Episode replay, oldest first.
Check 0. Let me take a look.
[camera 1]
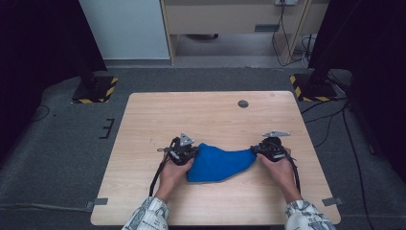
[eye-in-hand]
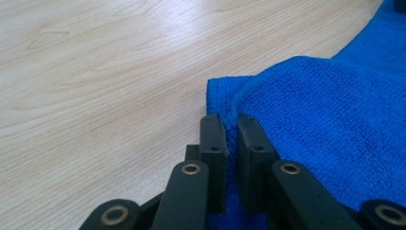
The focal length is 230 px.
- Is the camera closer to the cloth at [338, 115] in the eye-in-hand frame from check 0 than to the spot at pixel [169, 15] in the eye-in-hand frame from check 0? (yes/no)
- Yes
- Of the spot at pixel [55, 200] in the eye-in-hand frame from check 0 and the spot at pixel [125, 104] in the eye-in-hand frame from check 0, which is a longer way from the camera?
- That's the spot at pixel [125, 104] in the eye-in-hand frame from check 0.
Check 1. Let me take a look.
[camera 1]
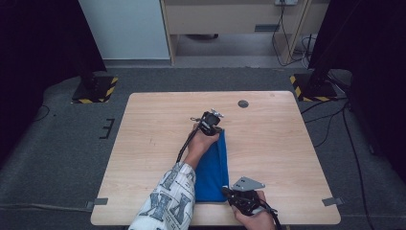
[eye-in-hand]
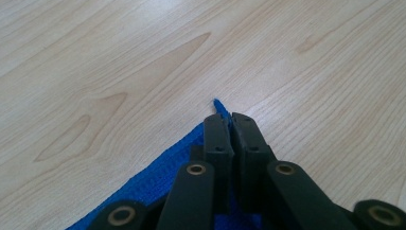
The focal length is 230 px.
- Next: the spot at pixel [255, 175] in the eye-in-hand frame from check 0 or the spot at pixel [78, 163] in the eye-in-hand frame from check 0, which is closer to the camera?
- The spot at pixel [255, 175] in the eye-in-hand frame from check 0 is nearer the lens.
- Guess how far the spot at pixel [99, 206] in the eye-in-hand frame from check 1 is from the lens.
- It's 11.6 cm away.
